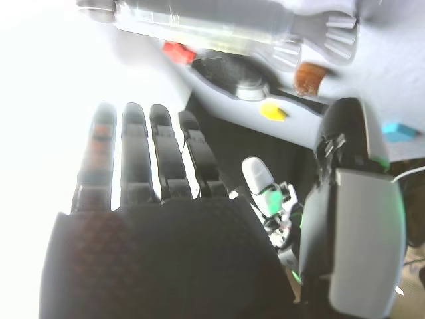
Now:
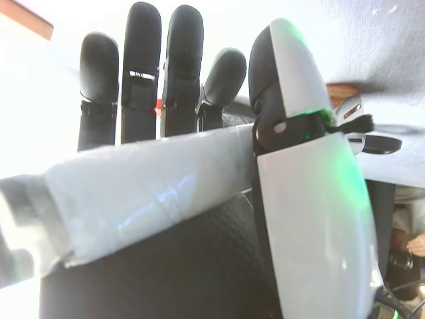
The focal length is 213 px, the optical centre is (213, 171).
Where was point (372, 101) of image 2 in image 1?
[330, 83]
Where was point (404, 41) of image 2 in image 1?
[356, 55]
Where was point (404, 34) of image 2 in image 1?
[357, 52]
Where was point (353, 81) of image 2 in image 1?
[326, 69]
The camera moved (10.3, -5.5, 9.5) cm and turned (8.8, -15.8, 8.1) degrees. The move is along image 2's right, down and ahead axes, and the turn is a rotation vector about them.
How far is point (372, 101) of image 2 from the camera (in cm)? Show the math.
In image 1: (330, 83)
Lens distortion: too large to triangulate
Depth ~ 18.1 cm
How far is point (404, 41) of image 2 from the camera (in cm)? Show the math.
In image 1: (356, 55)
Lens distortion: too large to triangulate
Depth ~ 11.0 cm
